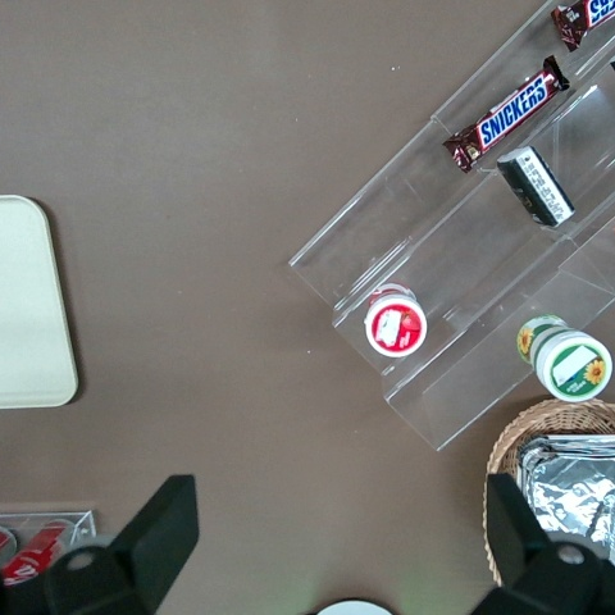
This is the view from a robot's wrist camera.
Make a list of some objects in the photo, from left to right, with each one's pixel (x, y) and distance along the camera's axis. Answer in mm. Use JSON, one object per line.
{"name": "red white round container", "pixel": [395, 323], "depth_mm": 410}
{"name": "chocolate candy bar", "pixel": [468, 145], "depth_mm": 490}
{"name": "chocolate candy bar", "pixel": [527, 173], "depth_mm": 405}
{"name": "white sunflower container", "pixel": [573, 365], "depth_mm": 368}

